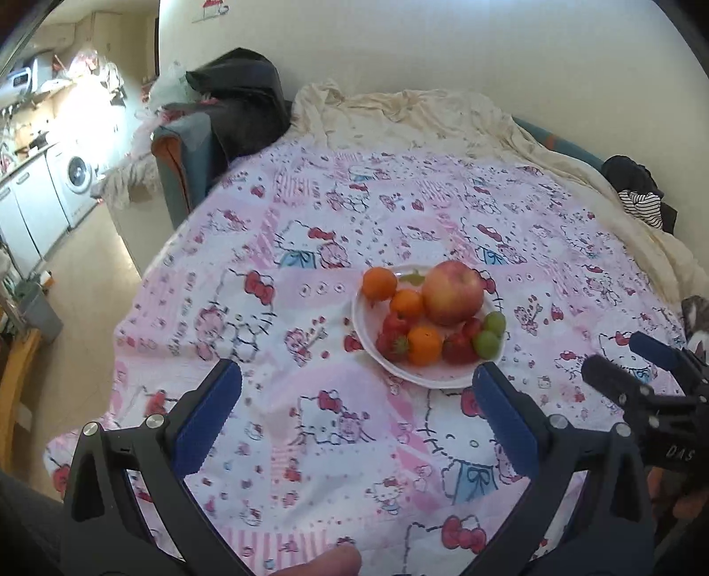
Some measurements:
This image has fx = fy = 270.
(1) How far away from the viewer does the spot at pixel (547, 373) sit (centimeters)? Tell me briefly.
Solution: In camera coordinates, the spot at pixel (547, 373) has a depth of 26.4cm.
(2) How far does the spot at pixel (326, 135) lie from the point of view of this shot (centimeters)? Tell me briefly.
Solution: The z-distance from the camera to the spot at pixel (326, 135) is 105.3cm.
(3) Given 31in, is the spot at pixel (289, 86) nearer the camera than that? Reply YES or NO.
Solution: NO
